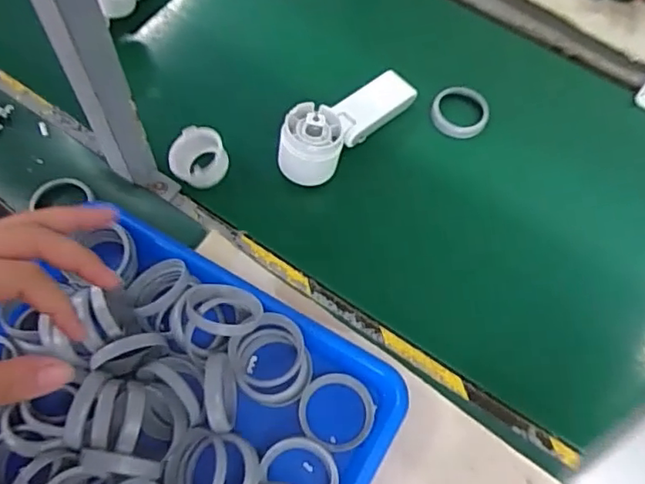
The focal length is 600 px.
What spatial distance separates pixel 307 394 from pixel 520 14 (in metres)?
0.528

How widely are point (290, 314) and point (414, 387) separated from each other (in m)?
0.122

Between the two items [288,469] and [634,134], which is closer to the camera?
[288,469]

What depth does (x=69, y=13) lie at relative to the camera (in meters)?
0.395

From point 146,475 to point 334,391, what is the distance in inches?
6.31

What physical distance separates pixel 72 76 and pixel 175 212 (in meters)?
0.165

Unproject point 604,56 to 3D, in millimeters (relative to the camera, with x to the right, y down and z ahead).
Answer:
(324, -213, 691)

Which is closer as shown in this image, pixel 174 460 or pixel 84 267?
pixel 84 267

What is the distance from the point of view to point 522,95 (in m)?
0.736

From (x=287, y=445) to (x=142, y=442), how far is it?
115 millimetres

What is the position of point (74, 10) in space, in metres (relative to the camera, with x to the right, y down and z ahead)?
(-0.163, -0.152, 0.394)

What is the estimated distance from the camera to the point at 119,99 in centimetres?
47.8

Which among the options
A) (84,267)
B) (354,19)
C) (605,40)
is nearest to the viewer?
(84,267)

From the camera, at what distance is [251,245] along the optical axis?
1.859 feet

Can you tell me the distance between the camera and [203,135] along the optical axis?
60.0 centimetres

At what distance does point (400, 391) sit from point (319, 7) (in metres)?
0.610

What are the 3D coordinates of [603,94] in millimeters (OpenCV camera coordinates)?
(318, -167, 679)

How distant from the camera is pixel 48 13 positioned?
39.3 centimetres

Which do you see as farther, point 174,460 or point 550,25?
point 550,25

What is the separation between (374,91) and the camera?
0.615 meters

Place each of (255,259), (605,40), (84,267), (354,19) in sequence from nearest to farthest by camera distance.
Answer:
(84,267) < (255,259) < (605,40) < (354,19)

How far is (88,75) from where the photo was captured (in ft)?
1.463

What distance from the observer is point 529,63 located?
0.733 metres
